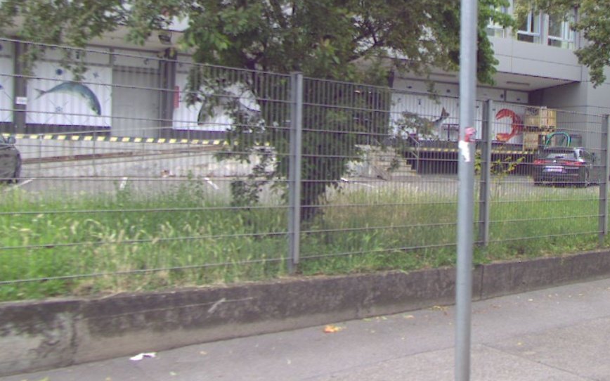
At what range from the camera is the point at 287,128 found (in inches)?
265

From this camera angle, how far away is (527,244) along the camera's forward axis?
7.81 m

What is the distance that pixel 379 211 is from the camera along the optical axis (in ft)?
32.2

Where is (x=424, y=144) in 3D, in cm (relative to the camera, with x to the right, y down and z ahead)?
(502, -186, 2927)

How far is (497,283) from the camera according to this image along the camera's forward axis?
23.2ft

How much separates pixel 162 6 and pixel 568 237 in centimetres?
572

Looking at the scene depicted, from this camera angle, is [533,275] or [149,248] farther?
[533,275]

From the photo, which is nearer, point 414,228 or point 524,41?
point 414,228

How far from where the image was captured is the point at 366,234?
20.1ft

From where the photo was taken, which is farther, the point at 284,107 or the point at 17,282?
the point at 284,107

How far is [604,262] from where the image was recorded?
8.42 m

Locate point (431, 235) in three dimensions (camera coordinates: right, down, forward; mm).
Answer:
(1412, 481, 7738)

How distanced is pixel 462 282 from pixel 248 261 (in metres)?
2.21

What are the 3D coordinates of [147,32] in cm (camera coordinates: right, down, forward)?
(-129, -125, 574)

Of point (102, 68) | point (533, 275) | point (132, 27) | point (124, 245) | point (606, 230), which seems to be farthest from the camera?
point (102, 68)

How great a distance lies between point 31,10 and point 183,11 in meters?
1.57

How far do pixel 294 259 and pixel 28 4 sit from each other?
3.03 metres

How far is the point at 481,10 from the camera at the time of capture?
133 inches

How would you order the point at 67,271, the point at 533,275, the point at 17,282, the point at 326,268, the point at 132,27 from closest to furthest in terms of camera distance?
the point at 17,282
the point at 67,271
the point at 132,27
the point at 326,268
the point at 533,275

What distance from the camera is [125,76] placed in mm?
24327

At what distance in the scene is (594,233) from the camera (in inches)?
361

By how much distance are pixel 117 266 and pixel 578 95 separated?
31911 millimetres

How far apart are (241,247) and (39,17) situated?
8.83ft
